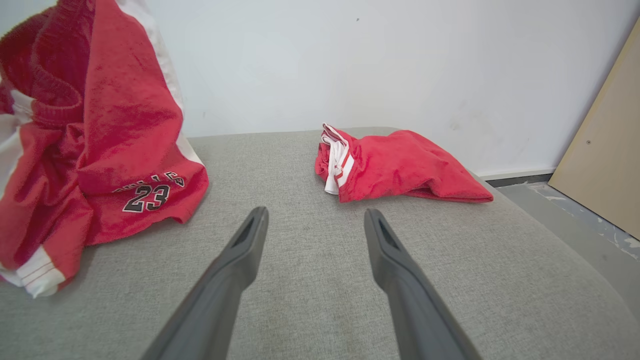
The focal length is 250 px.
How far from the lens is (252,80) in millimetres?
598

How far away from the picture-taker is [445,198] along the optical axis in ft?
0.977

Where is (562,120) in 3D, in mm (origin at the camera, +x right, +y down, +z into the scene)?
(902, -219, 872)

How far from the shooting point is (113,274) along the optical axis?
0.637 feet

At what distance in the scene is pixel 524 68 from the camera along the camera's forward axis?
0.728m

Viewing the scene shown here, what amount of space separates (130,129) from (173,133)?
0.035 metres

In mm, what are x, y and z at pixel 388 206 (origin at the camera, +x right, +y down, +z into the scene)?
(79, 31, 282)

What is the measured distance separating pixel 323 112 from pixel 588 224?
40.68 inches

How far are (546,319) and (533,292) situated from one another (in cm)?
2.3

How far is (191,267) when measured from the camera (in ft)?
0.669

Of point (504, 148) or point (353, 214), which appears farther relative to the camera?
point (504, 148)

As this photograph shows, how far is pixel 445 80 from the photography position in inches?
27.44

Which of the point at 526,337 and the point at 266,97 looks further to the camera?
the point at 266,97

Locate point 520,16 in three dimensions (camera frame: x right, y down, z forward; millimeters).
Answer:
(553, -449, 642)

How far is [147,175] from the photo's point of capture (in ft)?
0.741

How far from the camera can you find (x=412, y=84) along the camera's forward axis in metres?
0.684

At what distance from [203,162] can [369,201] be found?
0.233 m

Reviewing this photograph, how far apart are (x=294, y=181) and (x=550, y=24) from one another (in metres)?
0.909

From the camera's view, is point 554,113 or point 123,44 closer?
point 123,44

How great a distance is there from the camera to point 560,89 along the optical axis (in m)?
0.795

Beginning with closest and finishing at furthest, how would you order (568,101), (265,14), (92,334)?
(92,334) < (265,14) < (568,101)

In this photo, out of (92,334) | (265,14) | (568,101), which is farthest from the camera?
(568,101)

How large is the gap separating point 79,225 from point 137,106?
0.367 ft
